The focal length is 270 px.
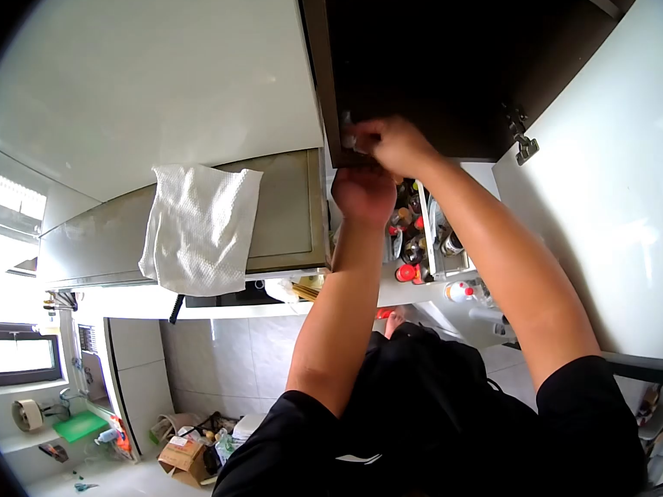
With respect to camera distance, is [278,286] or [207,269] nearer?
[207,269]

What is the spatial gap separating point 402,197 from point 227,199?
0.719 m

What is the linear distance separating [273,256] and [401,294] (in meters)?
0.811

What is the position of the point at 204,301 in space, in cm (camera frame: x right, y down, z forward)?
(-62.9, 25.5, 118.4)

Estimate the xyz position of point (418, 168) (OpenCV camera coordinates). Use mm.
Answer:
(111, -105, 321)

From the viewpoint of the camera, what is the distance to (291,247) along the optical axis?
0.321 metres

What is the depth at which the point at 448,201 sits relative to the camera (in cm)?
31.3

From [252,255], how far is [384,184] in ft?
0.791

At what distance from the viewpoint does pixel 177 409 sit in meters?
1.533

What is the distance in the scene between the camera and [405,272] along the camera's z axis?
96.6 cm

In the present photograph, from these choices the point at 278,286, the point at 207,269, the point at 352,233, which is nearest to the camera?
the point at 207,269

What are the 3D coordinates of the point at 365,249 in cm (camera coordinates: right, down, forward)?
(4.8, 0.2, 37.8)

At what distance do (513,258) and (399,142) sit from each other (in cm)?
20.6

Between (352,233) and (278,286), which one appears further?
(278,286)

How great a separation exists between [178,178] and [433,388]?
17.86 inches

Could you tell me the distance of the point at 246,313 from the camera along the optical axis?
1194 millimetres

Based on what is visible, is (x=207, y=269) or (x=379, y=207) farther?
(x=379, y=207)

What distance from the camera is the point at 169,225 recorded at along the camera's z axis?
1.099 ft

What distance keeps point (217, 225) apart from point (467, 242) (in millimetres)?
328

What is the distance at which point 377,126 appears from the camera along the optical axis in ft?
1.112

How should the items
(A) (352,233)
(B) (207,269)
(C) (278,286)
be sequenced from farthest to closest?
(C) (278,286)
(A) (352,233)
(B) (207,269)

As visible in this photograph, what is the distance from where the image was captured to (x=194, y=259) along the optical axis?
0.318 metres

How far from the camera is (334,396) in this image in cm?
31.2
